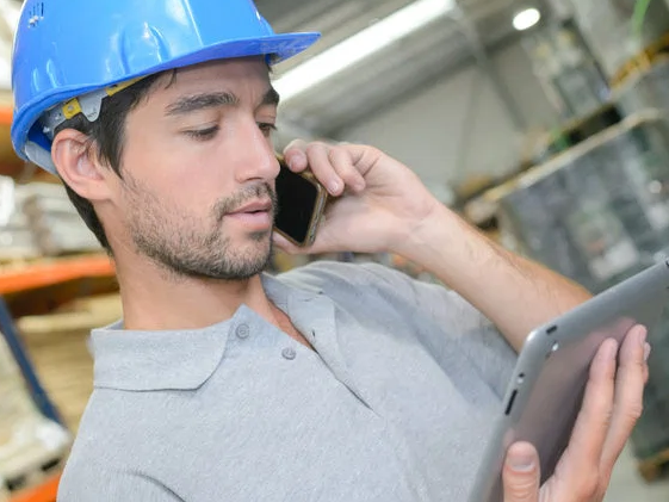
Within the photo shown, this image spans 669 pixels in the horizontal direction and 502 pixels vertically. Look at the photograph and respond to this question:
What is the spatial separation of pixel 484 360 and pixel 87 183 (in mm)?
759

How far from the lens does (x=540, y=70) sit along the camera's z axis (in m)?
9.49

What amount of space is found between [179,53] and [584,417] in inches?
32.2

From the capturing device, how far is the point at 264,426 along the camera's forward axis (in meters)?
1.28

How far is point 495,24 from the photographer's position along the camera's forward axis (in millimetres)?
15523

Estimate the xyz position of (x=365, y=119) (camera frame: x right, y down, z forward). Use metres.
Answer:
(0.62, -2.60, 17.34)

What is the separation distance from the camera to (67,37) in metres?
1.44

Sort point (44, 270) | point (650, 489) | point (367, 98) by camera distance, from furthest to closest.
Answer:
point (367, 98)
point (650, 489)
point (44, 270)

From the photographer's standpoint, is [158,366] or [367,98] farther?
[367,98]

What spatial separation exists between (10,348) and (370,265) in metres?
2.33

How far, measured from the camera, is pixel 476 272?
1.60 m

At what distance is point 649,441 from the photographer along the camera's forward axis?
15.1ft

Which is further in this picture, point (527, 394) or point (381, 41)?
point (381, 41)

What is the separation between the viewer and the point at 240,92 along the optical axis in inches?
57.2

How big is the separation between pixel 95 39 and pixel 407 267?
8158mm

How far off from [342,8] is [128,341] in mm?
8738

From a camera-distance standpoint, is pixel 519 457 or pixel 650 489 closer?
pixel 519 457

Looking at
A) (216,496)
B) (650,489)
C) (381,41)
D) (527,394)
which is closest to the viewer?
(527,394)

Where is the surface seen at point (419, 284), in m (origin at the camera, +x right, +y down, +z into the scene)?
(0.16, 0.06, 1.69)

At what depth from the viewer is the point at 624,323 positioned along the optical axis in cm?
121

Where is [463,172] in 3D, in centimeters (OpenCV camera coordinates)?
(250, -153, 1685)

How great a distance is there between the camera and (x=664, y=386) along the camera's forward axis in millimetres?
4464

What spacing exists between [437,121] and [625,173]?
12825 mm
